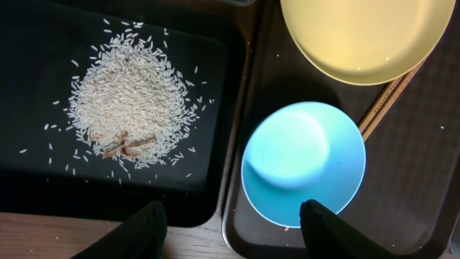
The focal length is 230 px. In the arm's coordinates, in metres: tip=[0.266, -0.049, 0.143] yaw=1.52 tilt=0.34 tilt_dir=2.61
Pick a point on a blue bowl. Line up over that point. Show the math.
Blue bowl: pixel (304, 165)
Going straight down, the gripper lands at: (206, 140)
Error right in the picture: about 0.109 m
Error up in the picture: about -0.031 m
Picture right, in the arm's axes = (cos(yaw), sin(yaw)) = (cos(1.52), sin(1.52)) = (0.051, 0.999)
Picture up, in the arm's axes = (-sin(yaw), cos(yaw)) = (-0.999, 0.051)
Move = error right * picture right + error up * picture up = 0.109 * (0.051, 0.999) + (-0.031) * (-0.999, 0.051) = (0.037, 0.107) m
Target = tip + move = (0.266, -0.049) + (0.037, 0.107) = (0.303, 0.058) m
Length of the move = sqrt(0.037^2 + 0.107^2) = 0.113 m
Lined up before moving (within 0.02 m)? 0.113 >= 0.02, so no
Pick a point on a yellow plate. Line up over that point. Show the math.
Yellow plate: pixel (364, 39)
Going straight down, the gripper lands at: (206, 140)
Error right in the picture: about 0.167 m
Error up in the picture: about 0.107 m
Picture right, in the arm's axes = (cos(yaw), sin(yaw)) = (cos(1.52), sin(1.52)) = (0.051, 0.999)
Picture up, in the arm's axes = (-sin(yaw), cos(yaw)) = (-0.999, 0.051)
Move = error right * picture right + error up * picture up = 0.167 * (0.051, 0.999) + 0.107 * (-0.999, 0.051) = (-0.098, 0.172) m
Target = tip + move = (0.266, -0.049) + (-0.098, 0.172) = (0.168, 0.123) m
Length of the move = sqrt((-0.098)^2 + 0.172^2) = 0.198 m
Lined up before moving (within 0.02 m)? 0.198 >= 0.02, so no
